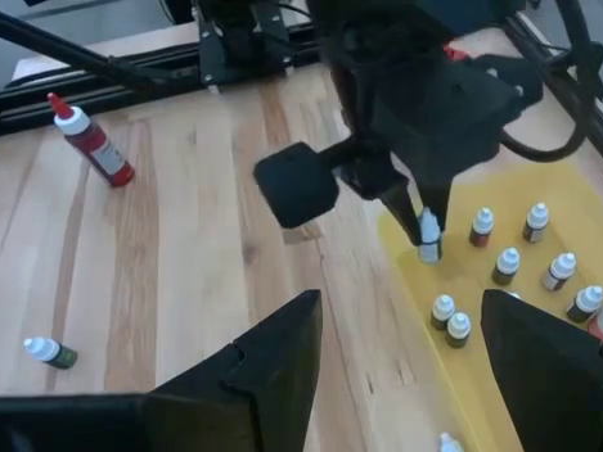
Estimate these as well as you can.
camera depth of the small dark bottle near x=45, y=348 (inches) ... 14
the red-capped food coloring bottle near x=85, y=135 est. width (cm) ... 3
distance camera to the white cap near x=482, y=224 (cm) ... 39
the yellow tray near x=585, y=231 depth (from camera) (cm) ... 41
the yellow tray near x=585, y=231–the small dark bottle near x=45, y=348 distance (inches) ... 20
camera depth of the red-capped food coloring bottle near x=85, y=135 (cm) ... 43
